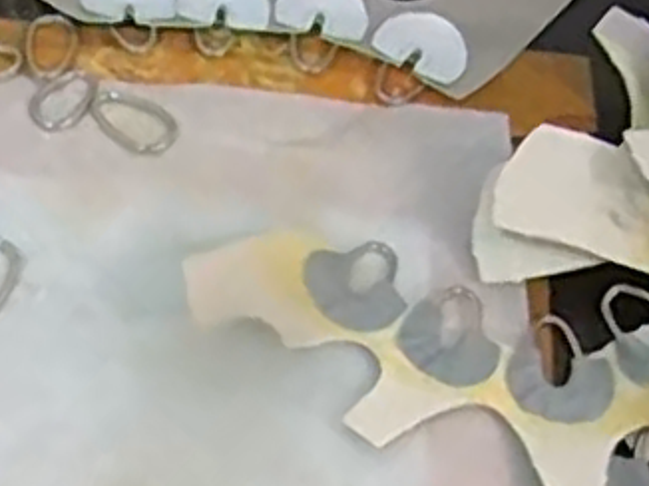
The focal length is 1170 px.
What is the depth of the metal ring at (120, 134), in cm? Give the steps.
Edges: (93, 99), (173, 143)
True span ≈ 3.3 cm
Apparent span = √((173 - 93)² + (143 - 99)²) = 91 px
Depth = focal length · true span / apparent span = 1170 · 3.3 / 91 = 42.4 cm
